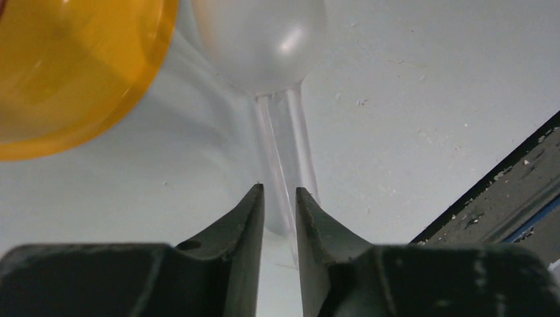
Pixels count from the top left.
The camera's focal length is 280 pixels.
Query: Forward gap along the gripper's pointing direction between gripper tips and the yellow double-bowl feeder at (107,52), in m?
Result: 0.035
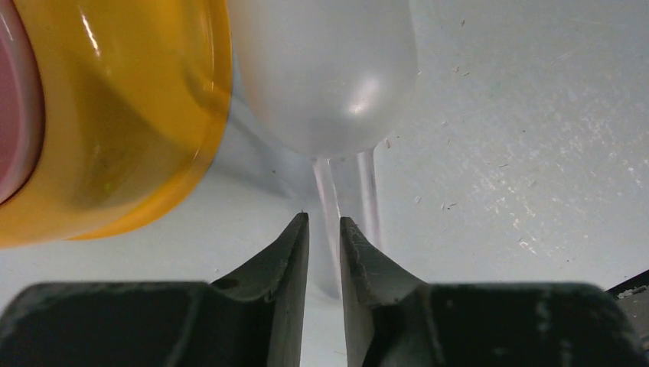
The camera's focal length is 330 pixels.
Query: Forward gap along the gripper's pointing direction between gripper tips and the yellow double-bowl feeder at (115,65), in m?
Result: 0.012
